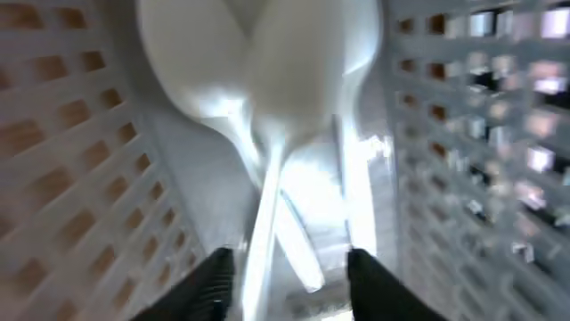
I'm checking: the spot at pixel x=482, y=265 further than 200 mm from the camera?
No.
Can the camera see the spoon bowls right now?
Yes.
